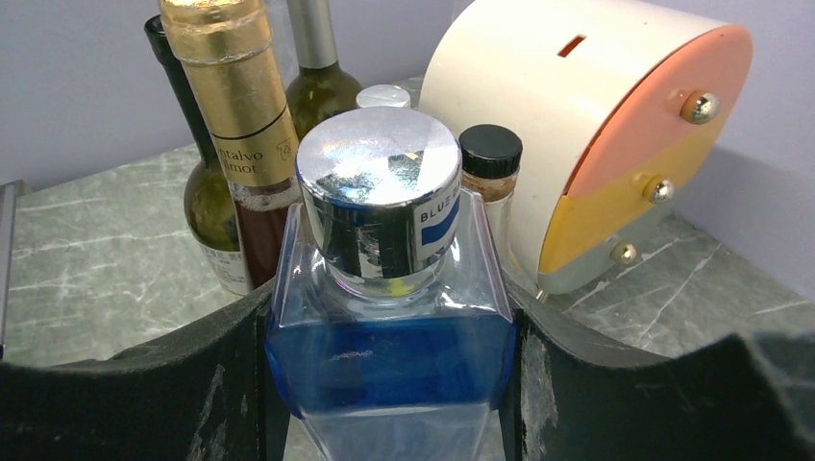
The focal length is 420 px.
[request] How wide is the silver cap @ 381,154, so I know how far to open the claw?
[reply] around 3.0 centimetres
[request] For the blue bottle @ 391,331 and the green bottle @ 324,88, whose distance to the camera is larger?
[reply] the green bottle
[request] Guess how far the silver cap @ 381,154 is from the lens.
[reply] around 8.5 centimetres
